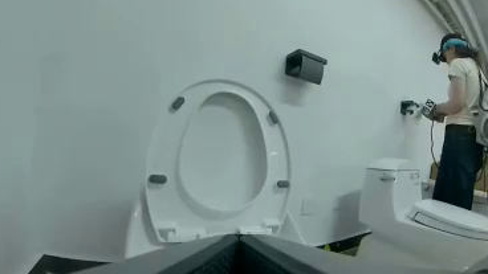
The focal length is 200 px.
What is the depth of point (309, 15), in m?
0.904
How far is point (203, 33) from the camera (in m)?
0.727
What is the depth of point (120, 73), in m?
0.628
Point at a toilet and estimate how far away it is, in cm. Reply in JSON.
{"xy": [216, 166], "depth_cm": 48.1}
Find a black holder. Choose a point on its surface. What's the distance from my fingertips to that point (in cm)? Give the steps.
Where the fingertips would meet: at (256, 228), depth: about 11.0 cm
Black holder: at (305, 66), depth: about 78.9 cm
Ahead = object depth - fingertip depth = 78.9 - 11.0 = 67.9 cm
Right of the fingertips: about 25.6 cm
Down from the fingertips: about -34.8 cm
Straight-line distance = sqrt(ahead^2 + right^2 + down^2) = sqrt(67.9^2 + 25.6^2 + (-34.8)^2) = 80.5 cm
